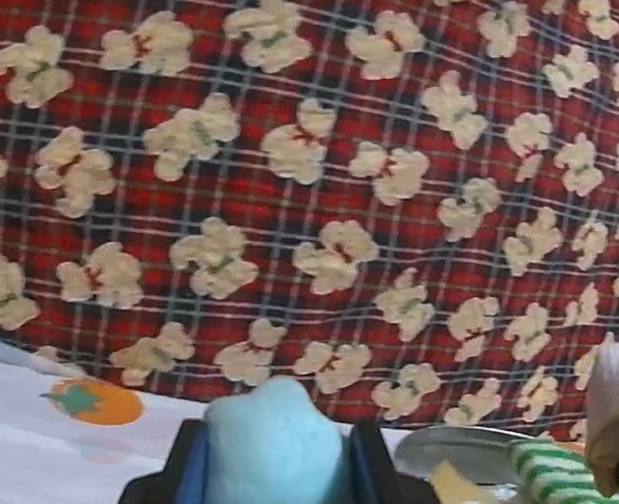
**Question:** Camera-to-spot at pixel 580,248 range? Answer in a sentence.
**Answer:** That's 0.577 metres.

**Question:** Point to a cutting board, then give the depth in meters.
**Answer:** I can't answer that: there isn't a cutting board in the photo.

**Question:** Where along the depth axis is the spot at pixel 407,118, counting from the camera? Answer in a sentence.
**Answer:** It's 0.482 metres away.

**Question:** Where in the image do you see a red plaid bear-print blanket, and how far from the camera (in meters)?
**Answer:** 211,70, 0.422 metres

